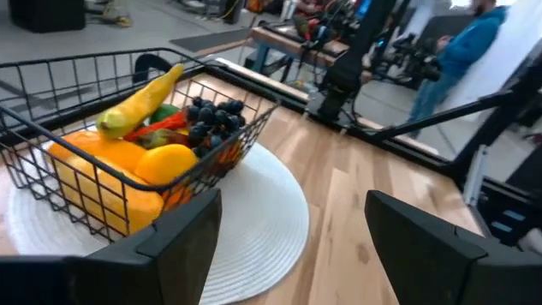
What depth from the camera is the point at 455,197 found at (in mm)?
621

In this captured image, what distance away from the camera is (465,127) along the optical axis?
3789 millimetres

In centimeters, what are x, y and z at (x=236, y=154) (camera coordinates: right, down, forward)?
(-4.9, 0.3, 39.9)

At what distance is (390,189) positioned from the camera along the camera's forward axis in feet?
1.82

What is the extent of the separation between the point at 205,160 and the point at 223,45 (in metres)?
4.12

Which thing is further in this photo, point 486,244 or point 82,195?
point 82,195

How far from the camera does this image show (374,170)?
60.4cm

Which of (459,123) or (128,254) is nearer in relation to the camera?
(128,254)

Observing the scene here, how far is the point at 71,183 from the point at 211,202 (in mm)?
235

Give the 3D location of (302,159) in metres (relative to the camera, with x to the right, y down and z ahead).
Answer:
(0.063, 0.014, 0.547)

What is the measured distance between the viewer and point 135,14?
4295 mm

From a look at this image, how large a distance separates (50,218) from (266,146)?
0.35m

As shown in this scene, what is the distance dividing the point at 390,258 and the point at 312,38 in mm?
1895

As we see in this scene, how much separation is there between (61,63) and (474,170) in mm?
2937

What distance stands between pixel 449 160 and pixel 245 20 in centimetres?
494.7

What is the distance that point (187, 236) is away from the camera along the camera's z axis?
0.236 ft

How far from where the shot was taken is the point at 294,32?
6.416ft

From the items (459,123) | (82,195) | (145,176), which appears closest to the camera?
(82,195)

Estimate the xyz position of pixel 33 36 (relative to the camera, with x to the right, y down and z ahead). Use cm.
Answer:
(-223.4, -109.4, 262.5)

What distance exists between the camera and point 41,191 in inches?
12.00

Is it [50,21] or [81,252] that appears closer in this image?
[81,252]

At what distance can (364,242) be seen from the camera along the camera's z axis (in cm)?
40.3

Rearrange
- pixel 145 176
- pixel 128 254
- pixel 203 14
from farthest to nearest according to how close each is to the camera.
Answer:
1. pixel 203 14
2. pixel 145 176
3. pixel 128 254
